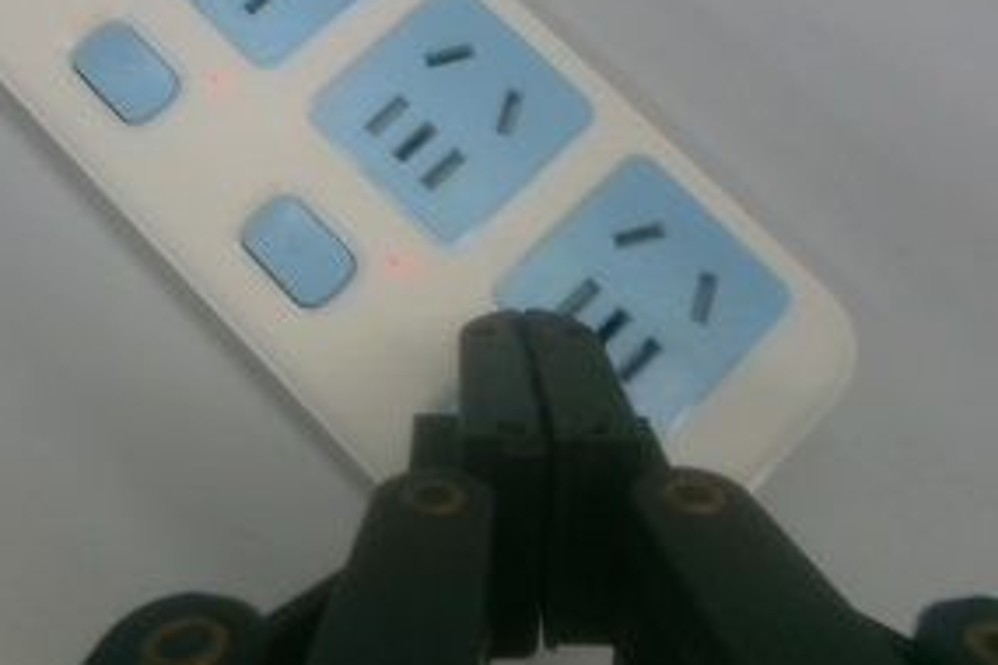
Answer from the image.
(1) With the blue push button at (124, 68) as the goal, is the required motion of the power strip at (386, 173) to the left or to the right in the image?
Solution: left
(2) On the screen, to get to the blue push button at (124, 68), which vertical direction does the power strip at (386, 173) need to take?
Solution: up
